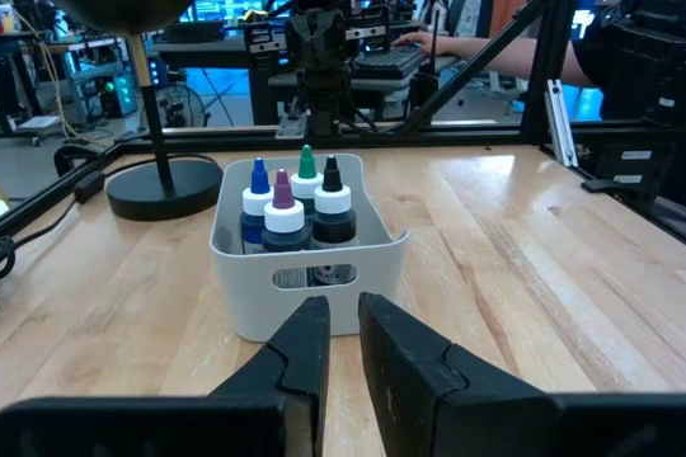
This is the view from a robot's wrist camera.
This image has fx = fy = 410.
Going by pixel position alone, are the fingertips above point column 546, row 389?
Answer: yes
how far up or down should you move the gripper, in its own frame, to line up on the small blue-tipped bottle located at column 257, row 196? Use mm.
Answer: down: 23
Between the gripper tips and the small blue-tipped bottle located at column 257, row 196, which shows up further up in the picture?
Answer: the small blue-tipped bottle located at column 257, row 196
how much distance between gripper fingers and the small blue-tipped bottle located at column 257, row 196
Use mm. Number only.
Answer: 202
